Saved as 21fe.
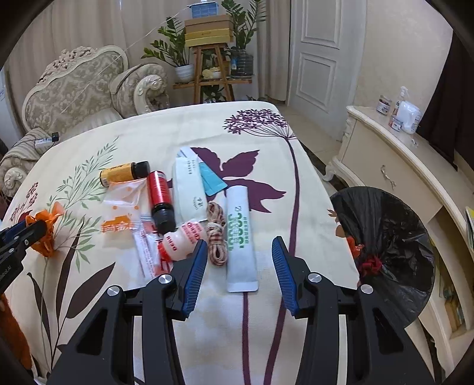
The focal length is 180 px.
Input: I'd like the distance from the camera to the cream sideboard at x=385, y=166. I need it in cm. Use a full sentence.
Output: Relative to the camera, the cream sideboard at x=385, y=166 sits at a depth of 63.2cm.
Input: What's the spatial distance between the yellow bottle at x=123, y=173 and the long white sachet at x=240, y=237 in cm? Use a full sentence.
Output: Between the yellow bottle at x=123, y=173 and the long white sachet at x=240, y=237, the distance is 16.6cm.
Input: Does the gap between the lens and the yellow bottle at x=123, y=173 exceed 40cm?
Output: Nope.
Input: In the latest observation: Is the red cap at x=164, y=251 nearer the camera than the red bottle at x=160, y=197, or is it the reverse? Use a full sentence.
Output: Of the red cap at x=164, y=251 and the red bottle at x=160, y=197, the lower depth value goes to the red cap.
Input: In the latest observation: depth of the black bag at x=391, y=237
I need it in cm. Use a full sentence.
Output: The depth of the black bag at x=391, y=237 is 28.6cm.
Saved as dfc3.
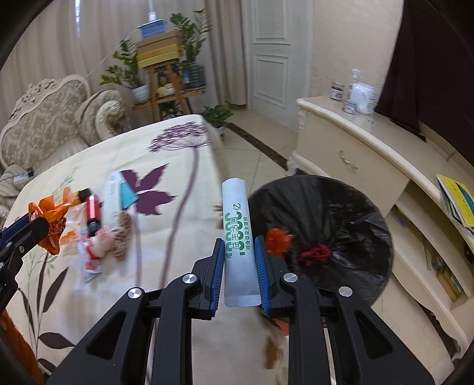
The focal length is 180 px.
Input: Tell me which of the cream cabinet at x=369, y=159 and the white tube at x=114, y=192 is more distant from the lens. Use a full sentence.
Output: Out of the cream cabinet at x=369, y=159 and the white tube at x=114, y=192, the one further from the camera is the cream cabinet.
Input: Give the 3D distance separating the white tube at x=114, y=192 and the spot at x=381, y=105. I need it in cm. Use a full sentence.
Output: As the crow flies, the white tube at x=114, y=192 to the spot at x=381, y=105 is 124.6cm.
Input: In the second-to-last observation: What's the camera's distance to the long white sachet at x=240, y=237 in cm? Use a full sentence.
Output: Looking through the camera, the long white sachet at x=240, y=237 is about 14.5cm away.
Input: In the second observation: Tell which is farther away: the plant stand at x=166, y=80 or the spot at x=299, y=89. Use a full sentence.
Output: Out of the plant stand at x=166, y=80 and the spot at x=299, y=89, the one further from the camera is the spot at x=299, y=89.
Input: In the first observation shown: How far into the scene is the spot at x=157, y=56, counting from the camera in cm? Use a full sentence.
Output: The depth at the spot at x=157, y=56 is 84.2cm.
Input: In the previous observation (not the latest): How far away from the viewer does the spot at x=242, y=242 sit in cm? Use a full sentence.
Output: The spot at x=242, y=242 has a depth from the camera of 14.4cm.
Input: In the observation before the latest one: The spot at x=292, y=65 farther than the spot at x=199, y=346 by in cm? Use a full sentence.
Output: The depth of the spot at x=292, y=65 exceeds that of the spot at x=199, y=346 by 145.1cm.
